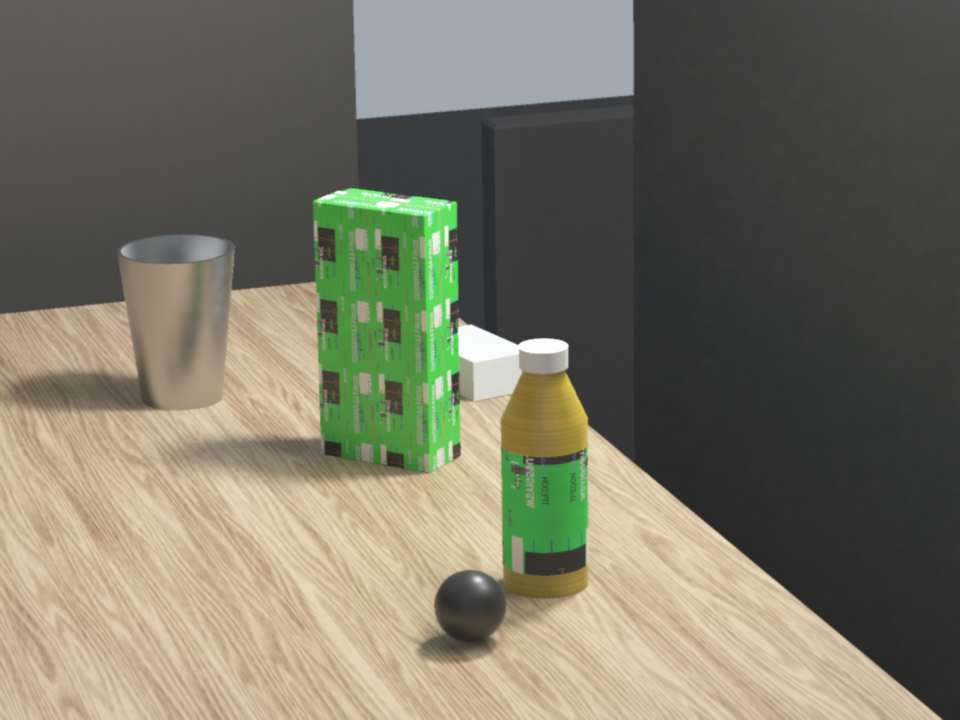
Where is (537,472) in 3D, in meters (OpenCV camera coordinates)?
(0.035, 0.068, 1.966)

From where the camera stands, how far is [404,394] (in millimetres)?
2214

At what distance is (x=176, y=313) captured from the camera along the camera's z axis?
2.34 metres

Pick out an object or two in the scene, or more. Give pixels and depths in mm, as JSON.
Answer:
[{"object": "bottle", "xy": [544, 478], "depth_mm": 1966}, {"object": "ball", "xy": [470, 605], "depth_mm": 1898}]

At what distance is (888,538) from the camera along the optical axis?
7.723 ft

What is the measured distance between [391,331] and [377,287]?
0.03 m

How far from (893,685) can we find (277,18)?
3.782ft

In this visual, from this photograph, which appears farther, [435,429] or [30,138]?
[30,138]

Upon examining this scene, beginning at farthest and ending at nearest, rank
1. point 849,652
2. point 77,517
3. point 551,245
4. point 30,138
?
point 551,245
point 30,138
point 77,517
point 849,652

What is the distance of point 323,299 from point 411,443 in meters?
0.12

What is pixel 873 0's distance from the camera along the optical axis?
2281 millimetres

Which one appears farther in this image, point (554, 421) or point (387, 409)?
point (387, 409)

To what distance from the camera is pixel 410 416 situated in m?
2.22

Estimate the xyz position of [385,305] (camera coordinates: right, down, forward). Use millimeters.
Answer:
(-64, -37, 2203)

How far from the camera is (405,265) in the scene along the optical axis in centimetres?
218.6

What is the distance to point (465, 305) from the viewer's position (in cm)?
564.7

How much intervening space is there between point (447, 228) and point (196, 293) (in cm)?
23.2

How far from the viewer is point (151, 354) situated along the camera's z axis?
2.35 meters
